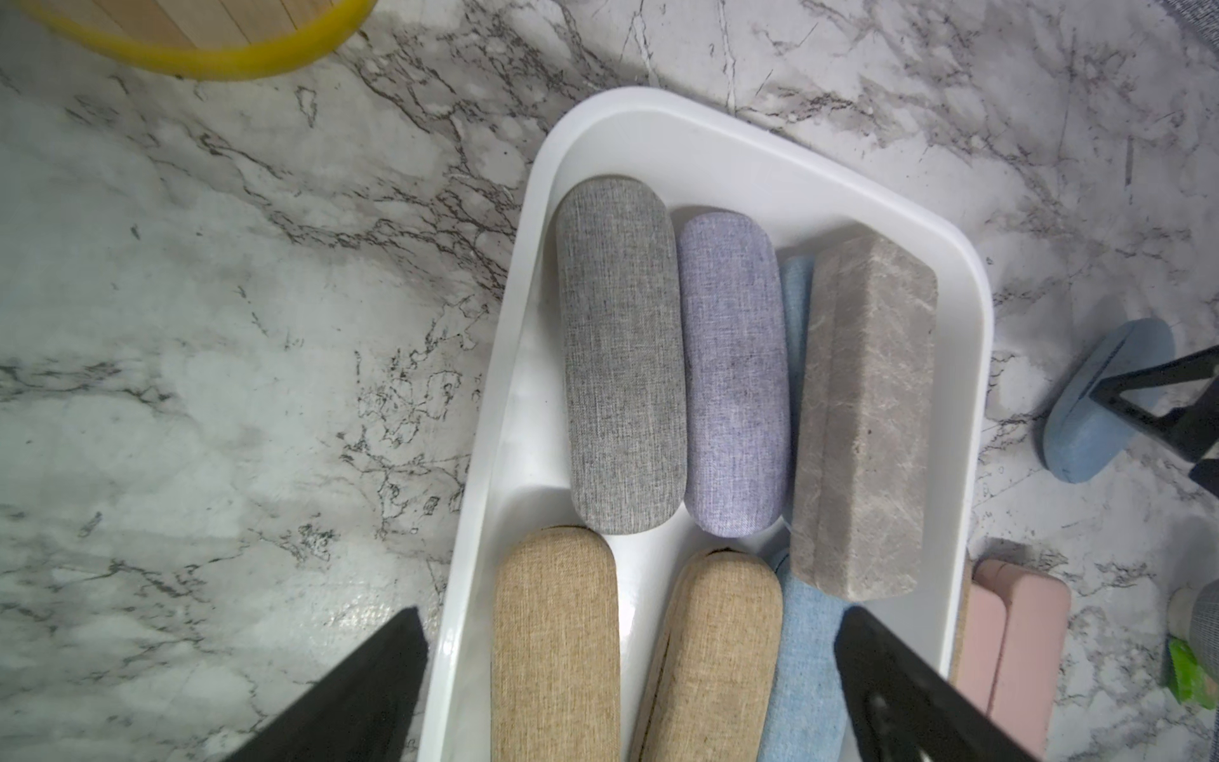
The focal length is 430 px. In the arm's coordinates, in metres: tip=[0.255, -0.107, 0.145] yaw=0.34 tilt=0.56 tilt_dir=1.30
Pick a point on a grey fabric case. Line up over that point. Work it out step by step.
Grey fabric case: pixel (619, 297)
Spot straight below the gripper: (534, 489)
Gap right in the image ≈ 0.034 m
Gap up in the image ≈ 0.087 m
Image right, in the arm's axes = (cos(yaw), sin(yaw)) = (cos(0.34), sin(0.34)) = (0.943, 0.333)
Image up, in the arm's axes = (-sin(yaw), cos(yaw)) = (-0.333, 0.943)
Move = gap right × image right + gap up × image up = 0.034 × (0.943, 0.333) + 0.087 × (-0.333, 0.943) = (0.003, 0.093) m
New position = tip + move = (0.255, -0.107) + (0.003, 0.093) = (0.258, -0.014) m
Length of the move = √(0.003² + 0.093²) = 0.093 m
Lined up before moving (within 0.02 m)? 0.093 ≥ 0.02, so no
